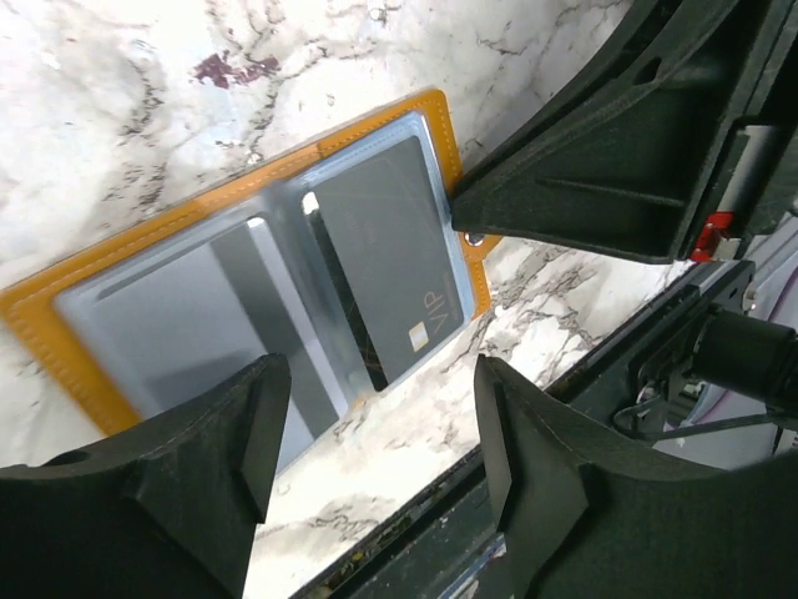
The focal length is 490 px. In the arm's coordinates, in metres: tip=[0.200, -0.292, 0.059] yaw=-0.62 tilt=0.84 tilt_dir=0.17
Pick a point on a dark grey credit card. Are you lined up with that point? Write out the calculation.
Dark grey credit card: at (375, 224)
Spot straight below the gripper: (322, 333)
Gap right in the image: about 0.023 m
Gap up in the image: about 0.037 m
Image right, in the arm's axes = (cos(yaw), sin(yaw)) = (cos(-0.62), sin(-0.62)) = (0.814, -0.581)
Image up, in the arm's axes = (-sin(yaw), cos(yaw)) = (0.581, 0.814)
Move = gap right * image right + gap up * image up = 0.023 * (0.814, -0.581) + 0.037 * (0.581, 0.814) = (0.040, 0.017) m
Goal = tip + move = (0.200, -0.292) + (0.040, 0.017) = (0.240, -0.275) m
Distance to move = sqrt(0.040^2 + 0.017^2) = 0.043 m
Lined up (within 0.02 m)? 0.043 >= 0.02, so no
